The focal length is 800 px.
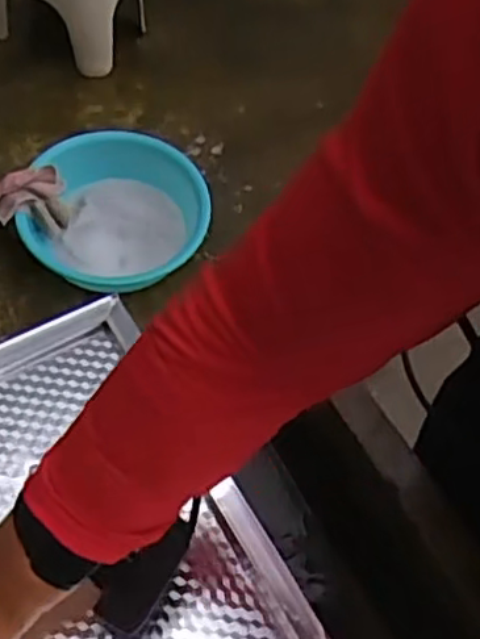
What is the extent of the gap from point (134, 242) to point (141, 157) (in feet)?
0.59

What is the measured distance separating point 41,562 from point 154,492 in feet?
0.27

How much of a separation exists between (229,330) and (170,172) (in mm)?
1338

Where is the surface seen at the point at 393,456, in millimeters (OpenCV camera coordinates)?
(119, 107, 638)

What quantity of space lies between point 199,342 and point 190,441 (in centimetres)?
6.1

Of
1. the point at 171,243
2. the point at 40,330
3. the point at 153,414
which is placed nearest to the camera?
the point at 153,414

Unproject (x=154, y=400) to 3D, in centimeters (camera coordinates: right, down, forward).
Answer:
(-4.3, 4.0, 39.6)

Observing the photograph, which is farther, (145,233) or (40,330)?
(145,233)

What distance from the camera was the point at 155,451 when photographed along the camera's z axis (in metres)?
0.41

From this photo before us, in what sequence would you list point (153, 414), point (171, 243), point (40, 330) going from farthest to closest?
point (171, 243) → point (40, 330) → point (153, 414)

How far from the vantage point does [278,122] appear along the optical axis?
190.4 cm

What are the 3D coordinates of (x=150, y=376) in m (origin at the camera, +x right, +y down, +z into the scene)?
(-0.044, 0.028, 0.393)

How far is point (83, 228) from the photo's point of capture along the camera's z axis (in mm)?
1654

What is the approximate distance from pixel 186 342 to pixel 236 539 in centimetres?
25.1

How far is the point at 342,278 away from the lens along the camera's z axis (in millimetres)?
313

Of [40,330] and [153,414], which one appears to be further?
[40,330]

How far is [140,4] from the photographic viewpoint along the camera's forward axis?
6.238 feet

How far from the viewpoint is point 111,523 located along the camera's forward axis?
0.43 meters

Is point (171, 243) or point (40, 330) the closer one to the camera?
point (40, 330)

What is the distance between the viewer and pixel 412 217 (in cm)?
26.2

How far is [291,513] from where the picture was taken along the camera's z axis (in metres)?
0.78

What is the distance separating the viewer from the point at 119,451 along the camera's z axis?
0.41 m

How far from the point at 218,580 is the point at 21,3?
140.6 cm
